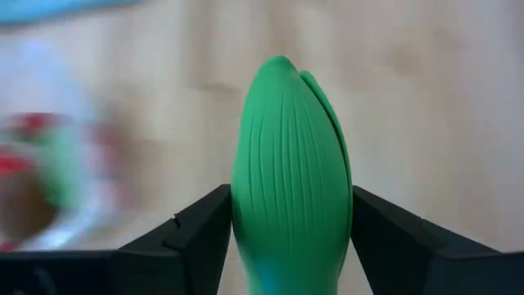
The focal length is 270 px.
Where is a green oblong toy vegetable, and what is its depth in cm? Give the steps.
Position in the image: (291, 191)
Endpoints: (232, 175), (350, 175)
Size in the image = 350 - 232 = 118 px
Actual size: about 4.1 cm
Distance = focal length * actual size / size in the image = 270 * 4.1 / 118 = 9.4 cm
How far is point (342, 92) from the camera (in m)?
0.23
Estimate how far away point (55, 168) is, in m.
0.25
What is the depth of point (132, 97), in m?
0.27
